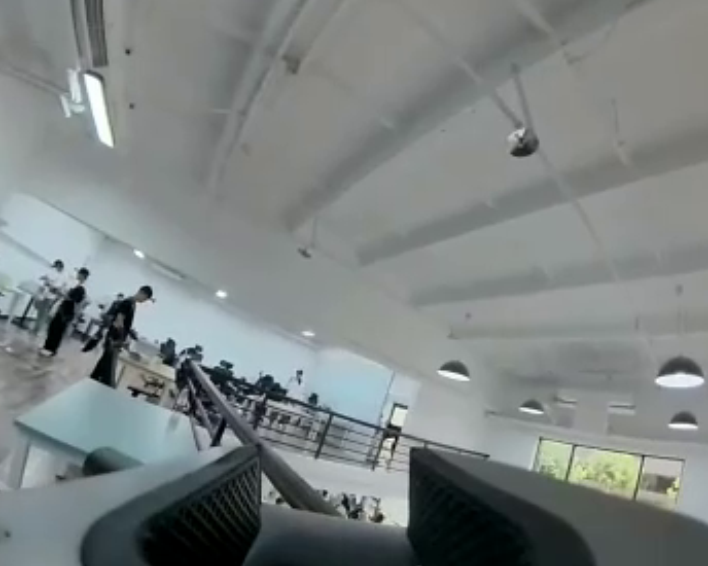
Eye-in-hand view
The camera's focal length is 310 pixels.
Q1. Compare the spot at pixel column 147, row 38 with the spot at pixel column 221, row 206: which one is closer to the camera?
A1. The spot at pixel column 147, row 38

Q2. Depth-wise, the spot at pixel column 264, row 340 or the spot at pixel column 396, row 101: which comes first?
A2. The spot at pixel column 396, row 101

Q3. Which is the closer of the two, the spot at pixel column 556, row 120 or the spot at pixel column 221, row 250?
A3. The spot at pixel column 556, row 120

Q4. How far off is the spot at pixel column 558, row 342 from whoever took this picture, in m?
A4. 4.94 metres

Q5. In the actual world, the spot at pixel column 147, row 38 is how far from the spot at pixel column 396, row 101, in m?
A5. 2.42 metres

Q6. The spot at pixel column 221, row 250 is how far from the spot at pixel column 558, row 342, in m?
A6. 5.93 metres

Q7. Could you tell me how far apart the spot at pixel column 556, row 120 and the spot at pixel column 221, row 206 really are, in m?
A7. 4.50 metres

